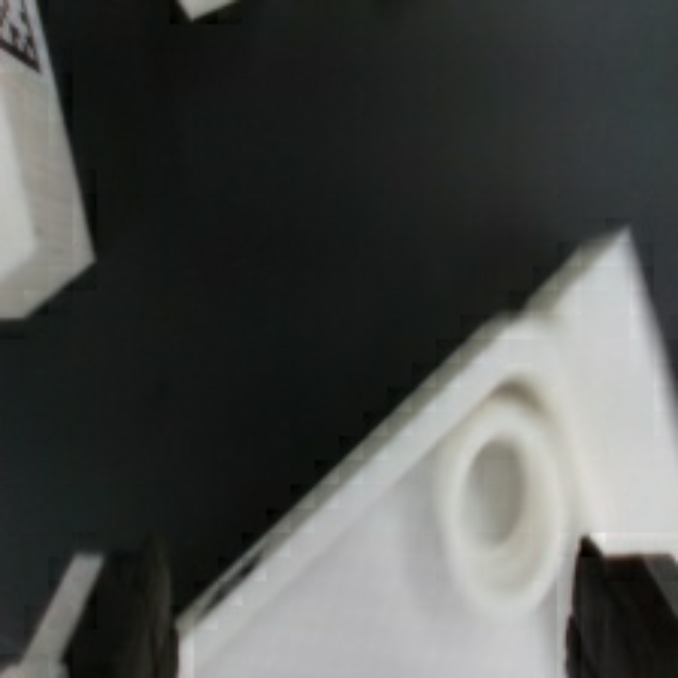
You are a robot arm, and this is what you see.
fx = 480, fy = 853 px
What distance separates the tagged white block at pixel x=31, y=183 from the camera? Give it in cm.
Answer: 14.7
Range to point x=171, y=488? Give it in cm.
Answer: 17.1
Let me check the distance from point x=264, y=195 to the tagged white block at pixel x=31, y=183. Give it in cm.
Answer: 7.1
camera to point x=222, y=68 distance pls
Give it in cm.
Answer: 16.7
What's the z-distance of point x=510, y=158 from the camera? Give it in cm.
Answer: 15.8
